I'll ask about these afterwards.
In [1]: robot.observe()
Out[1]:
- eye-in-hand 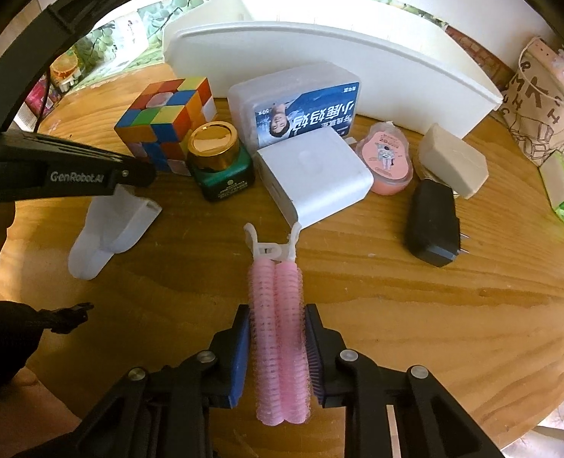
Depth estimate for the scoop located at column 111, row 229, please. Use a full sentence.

The camera sees the scoop located at column 111, row 229 at a depth of 13.4 centimetres.

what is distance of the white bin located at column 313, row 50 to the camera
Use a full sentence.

The camera sees the white bin located at column 313, row 50 at a depth of 13.7 centimetres.

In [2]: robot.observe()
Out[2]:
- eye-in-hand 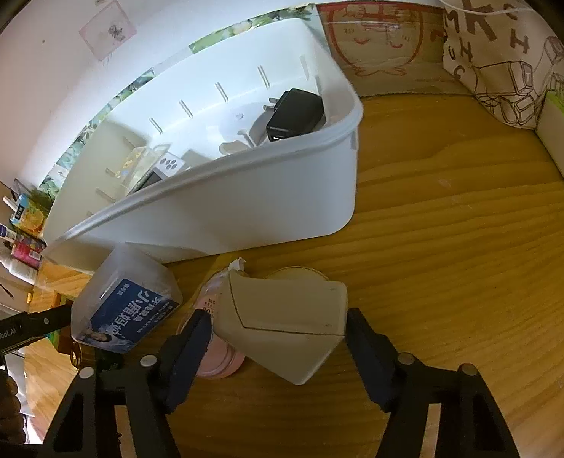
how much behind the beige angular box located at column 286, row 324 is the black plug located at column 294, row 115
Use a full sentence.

The distance from the camera to the black plug located at column 294, row 115 exceeds that to the beige angular box located at column 286, row 324 by 9.0 centimetres.

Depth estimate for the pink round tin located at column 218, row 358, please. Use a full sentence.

The distance from the camera to the pink round tin located at column 218, row 358 is 11.5 centimetres.

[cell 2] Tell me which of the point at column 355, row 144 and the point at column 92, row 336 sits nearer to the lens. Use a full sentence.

Weighing the point at column 355, row 144 against the point at column 92, row 336 for camera distance, the nearer is the point at column 355, row 144.

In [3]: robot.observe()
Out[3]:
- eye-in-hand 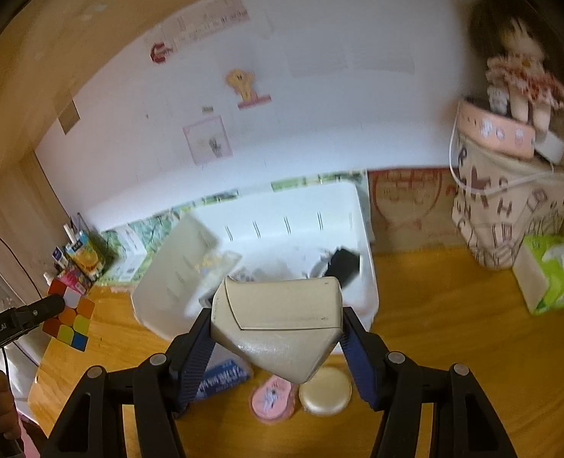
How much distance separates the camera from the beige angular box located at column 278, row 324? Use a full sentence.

The camera sees the beige angular box located at column 278, row 324 at a depth of 9.2 centimetres.

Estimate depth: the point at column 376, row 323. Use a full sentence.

The distance between the camera and the point at column 376, row 323 comes out to 24.8 centimetres.

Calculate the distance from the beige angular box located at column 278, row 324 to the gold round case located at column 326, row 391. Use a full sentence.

The segment joining the beige angular box located at column 278, row 324 and the gold round case located at column 326, row 391 has a length of 15.8 centimetres.

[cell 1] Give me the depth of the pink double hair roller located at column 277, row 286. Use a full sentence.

The pink double hair roller located at column 277, row 286 appears at a camera distance of 10.8 centimetres.

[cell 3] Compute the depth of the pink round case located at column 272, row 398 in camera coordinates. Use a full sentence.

Along the camera's viewing axis, the pink round case located at column 272, row 398 is 19.0 centimetres out.

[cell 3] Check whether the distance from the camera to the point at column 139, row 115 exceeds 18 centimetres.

yes

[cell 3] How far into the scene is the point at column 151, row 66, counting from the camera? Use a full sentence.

Looking through the camera, the point at column 151, row 66 is about 26.5 centimetres away.

